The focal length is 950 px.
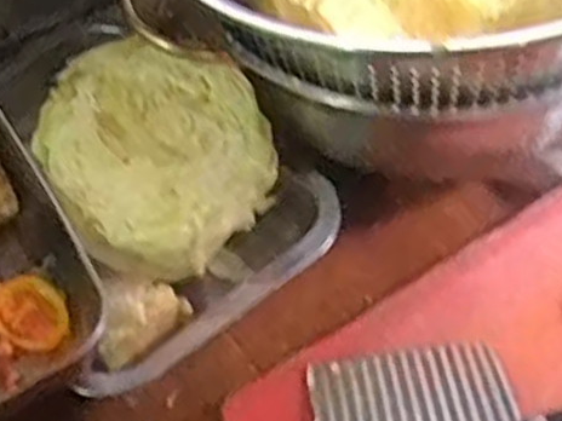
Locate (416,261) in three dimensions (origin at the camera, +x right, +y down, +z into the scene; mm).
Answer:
(81, 31, 569)

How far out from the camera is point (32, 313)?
495 mm

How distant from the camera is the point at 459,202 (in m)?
0.604

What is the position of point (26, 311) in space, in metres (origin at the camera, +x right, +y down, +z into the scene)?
(-0.133, 0.053, 0.494)

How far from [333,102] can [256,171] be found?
0.189 ft

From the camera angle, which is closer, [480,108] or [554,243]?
[480,108]

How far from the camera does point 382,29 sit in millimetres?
520

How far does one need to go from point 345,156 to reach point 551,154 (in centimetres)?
14.2

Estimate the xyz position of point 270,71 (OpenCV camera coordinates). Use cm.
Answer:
(-0.5, -7.4, 50.6)

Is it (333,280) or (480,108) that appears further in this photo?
(333,280)

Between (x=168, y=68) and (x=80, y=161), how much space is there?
7.4cm

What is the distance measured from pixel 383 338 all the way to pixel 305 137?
0.412ft

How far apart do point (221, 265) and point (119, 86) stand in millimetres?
120

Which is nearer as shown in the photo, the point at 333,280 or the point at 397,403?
the point at 397,403

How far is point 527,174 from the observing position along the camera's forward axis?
60.0 cm

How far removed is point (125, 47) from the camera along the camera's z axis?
554mm

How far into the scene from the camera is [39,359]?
49.4cm

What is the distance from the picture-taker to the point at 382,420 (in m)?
0.476

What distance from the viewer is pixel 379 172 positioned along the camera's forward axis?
558 millimetres

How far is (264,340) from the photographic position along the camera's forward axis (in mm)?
548
